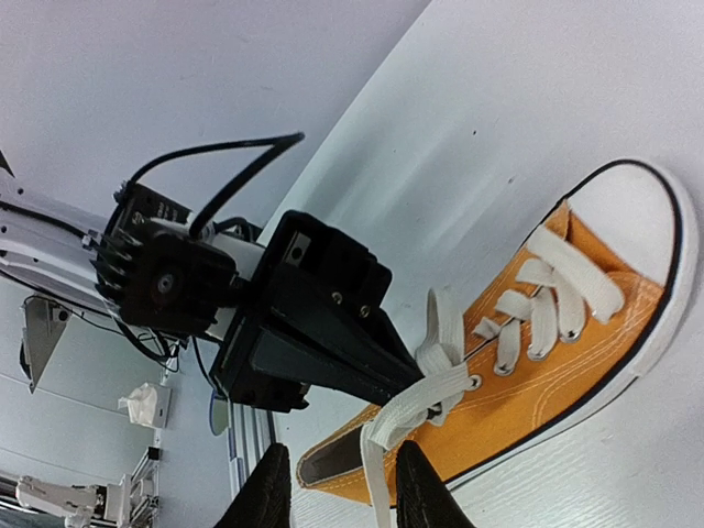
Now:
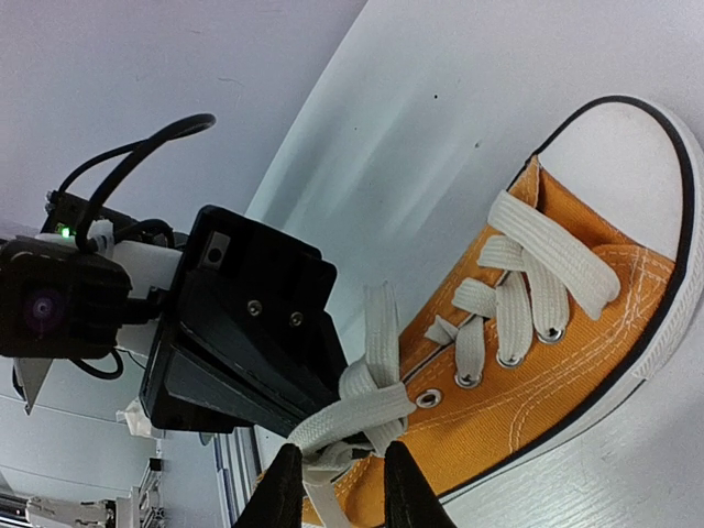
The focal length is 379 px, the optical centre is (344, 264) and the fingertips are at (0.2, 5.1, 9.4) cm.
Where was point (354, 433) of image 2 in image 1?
[436, 402]
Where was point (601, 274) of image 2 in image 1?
[610, 292]
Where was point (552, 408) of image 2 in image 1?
[567, 394]
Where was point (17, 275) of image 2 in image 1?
[154, 252]
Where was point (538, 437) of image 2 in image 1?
[555, 417]
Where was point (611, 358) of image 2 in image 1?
[613, 356]
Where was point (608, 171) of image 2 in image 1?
[621, 217]
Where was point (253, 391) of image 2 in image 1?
[344, 364]
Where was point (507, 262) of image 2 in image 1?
[541, 279]
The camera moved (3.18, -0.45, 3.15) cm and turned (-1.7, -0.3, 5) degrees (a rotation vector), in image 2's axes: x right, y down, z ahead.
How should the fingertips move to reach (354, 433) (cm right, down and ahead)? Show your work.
Same point in image 1: (436, 402)
Lens distortion: too large to triangulate
Depth by eye ~ 9.4 cm
Right of the camera ~ 0.3 cm
Down from the camera ~ 4.5 cm
Offset = (right, down, depth) - fingertips = (0.3, 4.5, 9.4) - (0.2, 5.1, 9.4) = (0.1, -0.6, 0.0) cm
Between the fingers? yes
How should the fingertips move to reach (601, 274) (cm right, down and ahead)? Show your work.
Same point in image 1: (610, 292)
Lens distortion: large, but it has little effect on this depth
With the camera's turn undone = (610, 292) rotated by (1.7, 0.3, -5) degrees = (614, 257)
Shift in y = 257 - 274 = -17 px
Pixels from centre = 257 - 264 = -7 px
Depth = (focal length * move down - pixels from centre * move ahead) / shift = (379 * (-0.45) - (-7) * 3.15) / (-17) = (-170.55 - (-22.05)) / (-17) = -148.5 / (-17) = 8.7 cm
Right of the camera ~ 7.0 cm
Down from the camera ~ 0.3 cm
Offset = (right, down, depth) - fingertips = (7.0, 0.3, 8.7) - (0.2, 5.1, 9.4) = (6.8, -4.8, -0.7) cm
Between the fingers? no
